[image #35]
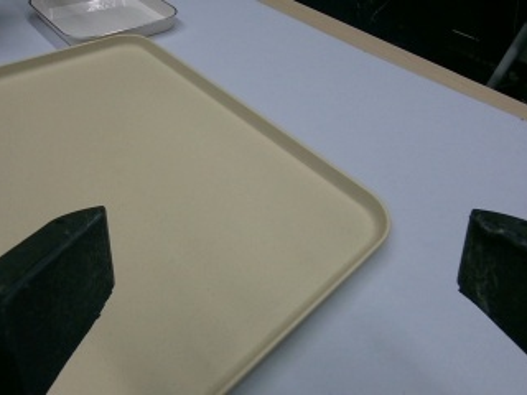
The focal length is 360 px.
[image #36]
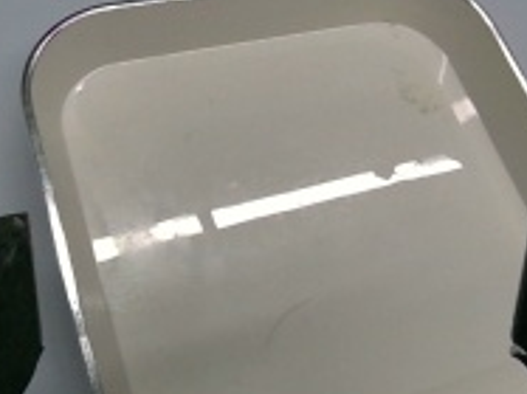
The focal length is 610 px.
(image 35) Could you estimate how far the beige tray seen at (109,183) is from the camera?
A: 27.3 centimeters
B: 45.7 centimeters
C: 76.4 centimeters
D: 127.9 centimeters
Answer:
A
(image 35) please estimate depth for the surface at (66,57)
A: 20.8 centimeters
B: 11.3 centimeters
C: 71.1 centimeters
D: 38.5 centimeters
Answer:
D
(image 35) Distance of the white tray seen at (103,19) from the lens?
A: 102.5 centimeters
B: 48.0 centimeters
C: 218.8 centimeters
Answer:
B
